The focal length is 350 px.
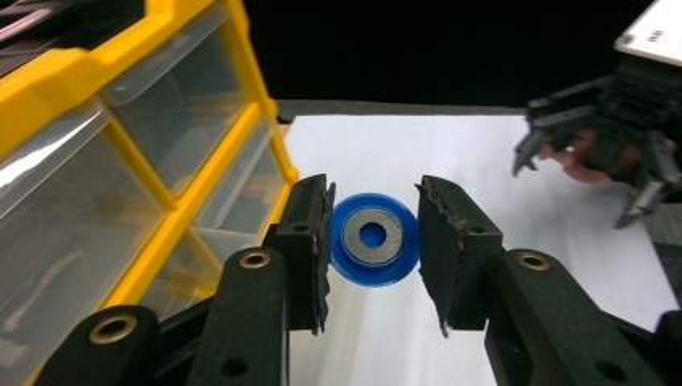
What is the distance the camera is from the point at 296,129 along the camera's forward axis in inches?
25.00

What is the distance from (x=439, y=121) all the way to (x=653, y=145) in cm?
33.7

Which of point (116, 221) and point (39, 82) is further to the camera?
point (116, 221)

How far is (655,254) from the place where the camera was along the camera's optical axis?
0.368 meters

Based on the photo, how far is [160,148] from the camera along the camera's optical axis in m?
0.203

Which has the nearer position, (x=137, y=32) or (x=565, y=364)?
(x=565, y=364)

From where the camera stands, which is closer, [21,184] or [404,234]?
[404,234]

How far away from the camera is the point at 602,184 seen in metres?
0.441

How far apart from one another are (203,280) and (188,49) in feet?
0.529

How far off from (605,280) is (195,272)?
394 millimetres

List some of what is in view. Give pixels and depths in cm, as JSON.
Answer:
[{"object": "bench", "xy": [449, 151], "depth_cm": 52.7}, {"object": "organiser", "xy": [121, 73], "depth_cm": 16.4}]

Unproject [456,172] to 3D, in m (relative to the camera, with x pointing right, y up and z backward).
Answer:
(0.163, 0.029, -0.497)

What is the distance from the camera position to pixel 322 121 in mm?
638

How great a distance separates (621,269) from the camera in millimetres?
362

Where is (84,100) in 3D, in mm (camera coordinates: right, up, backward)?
(-111, 40, -150)

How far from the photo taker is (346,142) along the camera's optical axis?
1.916 ft

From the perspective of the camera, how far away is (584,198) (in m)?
0.430

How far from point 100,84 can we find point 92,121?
16 millimetres
